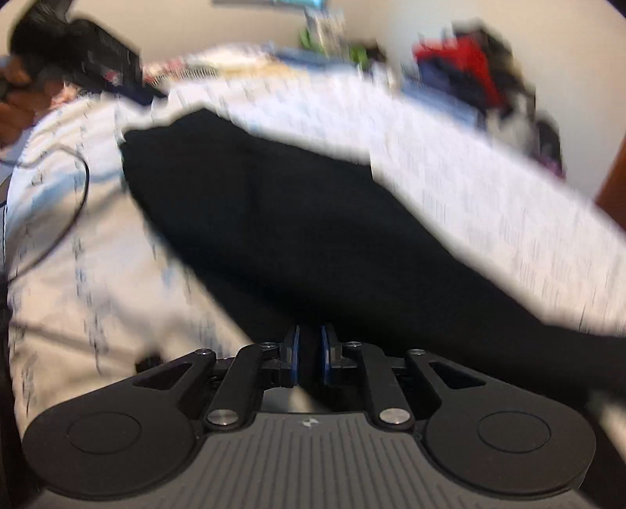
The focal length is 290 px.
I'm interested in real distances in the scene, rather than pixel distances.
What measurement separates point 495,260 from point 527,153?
193.4cm

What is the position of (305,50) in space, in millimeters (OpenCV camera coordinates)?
(-77, -1957, 2161)

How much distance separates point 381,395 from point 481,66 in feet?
7.040

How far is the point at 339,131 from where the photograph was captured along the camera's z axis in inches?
16.52

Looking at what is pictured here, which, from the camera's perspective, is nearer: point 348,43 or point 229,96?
point 229,96

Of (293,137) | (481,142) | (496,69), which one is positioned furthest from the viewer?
(496,69)

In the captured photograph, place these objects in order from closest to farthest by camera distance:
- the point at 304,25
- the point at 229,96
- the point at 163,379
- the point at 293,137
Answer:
the point at 163,379, the point at 293,137, the point at 229,96, the point at 304,25

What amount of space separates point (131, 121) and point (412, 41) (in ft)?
9.407

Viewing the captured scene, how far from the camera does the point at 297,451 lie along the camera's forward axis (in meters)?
0.045

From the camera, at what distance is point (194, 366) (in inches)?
2.99

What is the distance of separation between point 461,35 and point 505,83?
0.514 m

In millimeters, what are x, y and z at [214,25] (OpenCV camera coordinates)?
(-798, -1898, 1648)

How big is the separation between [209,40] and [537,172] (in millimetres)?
2397

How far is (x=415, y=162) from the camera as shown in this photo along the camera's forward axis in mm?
383

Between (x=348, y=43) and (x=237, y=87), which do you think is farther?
(x=348, y=43)

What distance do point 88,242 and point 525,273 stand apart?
0.417 meters

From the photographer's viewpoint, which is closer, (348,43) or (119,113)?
(119,113)

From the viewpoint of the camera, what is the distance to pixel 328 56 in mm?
2106

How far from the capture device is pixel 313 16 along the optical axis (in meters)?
1.907

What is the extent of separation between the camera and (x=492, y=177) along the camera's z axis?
42.0 centimetres

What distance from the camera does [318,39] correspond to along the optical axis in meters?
2.025

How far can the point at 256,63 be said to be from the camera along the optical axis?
3.092ft

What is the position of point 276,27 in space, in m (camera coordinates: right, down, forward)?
(-0.339, -2.089, 1.952)
